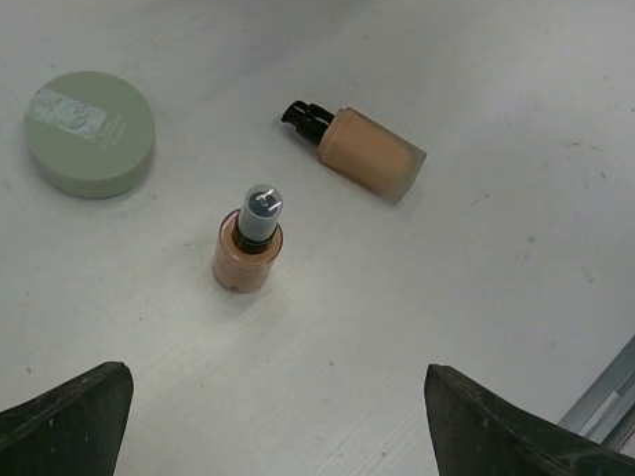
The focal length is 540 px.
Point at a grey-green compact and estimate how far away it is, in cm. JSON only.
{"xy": [89, 117], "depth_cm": 32.9}
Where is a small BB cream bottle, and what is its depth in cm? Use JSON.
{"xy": [355, 145], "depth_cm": 36.5}
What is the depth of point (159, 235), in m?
0.35
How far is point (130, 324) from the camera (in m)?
0.33
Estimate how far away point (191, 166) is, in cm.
36.7
